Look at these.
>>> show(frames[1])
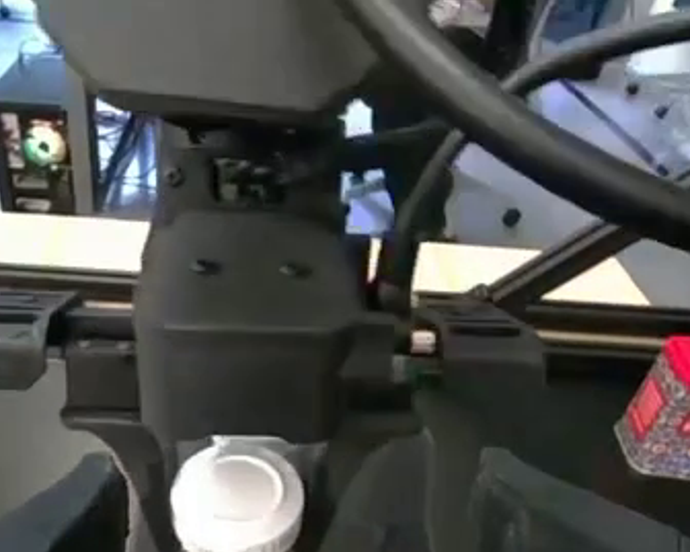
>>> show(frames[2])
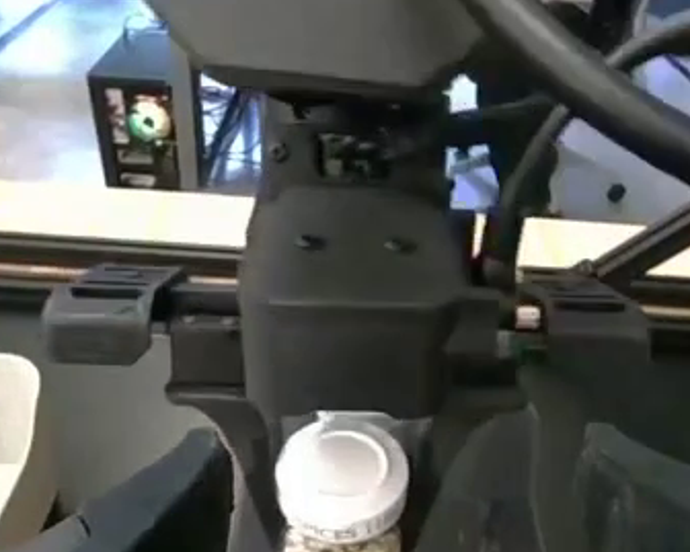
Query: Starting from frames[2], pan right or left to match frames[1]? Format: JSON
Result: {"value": "right"}
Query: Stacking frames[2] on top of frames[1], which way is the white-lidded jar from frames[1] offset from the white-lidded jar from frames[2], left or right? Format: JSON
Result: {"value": "left"}
